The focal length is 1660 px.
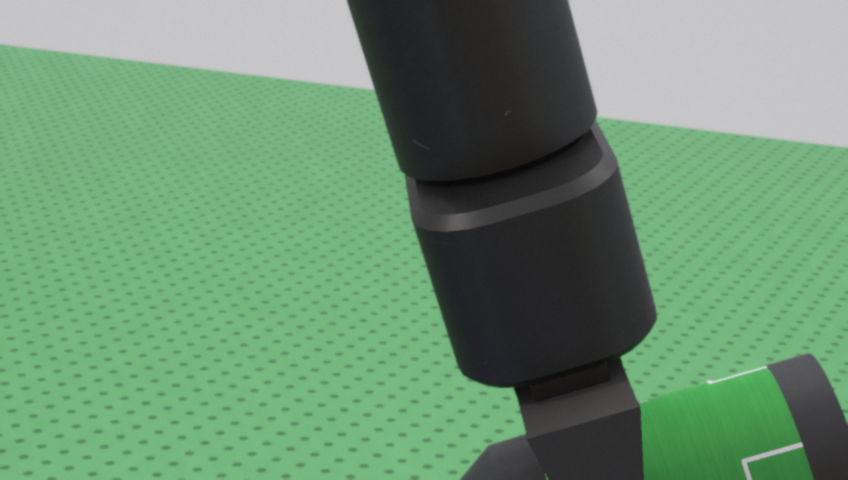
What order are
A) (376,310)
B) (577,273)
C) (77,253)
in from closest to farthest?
(577,273)
(376,310)
(77,253)

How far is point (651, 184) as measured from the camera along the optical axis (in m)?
4.253

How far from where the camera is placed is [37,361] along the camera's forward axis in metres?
3.037

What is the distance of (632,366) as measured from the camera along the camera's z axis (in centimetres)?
305.6

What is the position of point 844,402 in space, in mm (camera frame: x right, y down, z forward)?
(736, 284, 2909)

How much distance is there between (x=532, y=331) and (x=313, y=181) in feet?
12.437

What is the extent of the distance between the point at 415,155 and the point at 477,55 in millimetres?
38

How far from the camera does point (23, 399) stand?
112.95 inches

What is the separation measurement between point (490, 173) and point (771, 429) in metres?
0.125

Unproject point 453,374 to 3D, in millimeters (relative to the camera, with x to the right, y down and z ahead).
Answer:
(53, 243, 3007)

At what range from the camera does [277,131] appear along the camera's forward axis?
473.3cm

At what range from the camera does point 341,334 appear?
319.2cm

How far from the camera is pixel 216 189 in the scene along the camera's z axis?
13.611 feet

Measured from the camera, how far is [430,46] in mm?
451

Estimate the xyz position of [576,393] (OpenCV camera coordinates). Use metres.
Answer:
(0.043, 0.043, 0.469)

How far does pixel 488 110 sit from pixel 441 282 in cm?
5.0

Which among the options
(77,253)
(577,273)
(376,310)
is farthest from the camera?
(77,253)

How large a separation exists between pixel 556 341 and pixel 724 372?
2.634 meters

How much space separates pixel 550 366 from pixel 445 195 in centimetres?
5.6

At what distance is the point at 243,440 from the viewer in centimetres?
272.1

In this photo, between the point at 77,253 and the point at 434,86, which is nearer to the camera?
the point at 434,86

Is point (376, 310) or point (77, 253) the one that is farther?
point (77, 253)

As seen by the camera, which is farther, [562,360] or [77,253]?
[77,253]
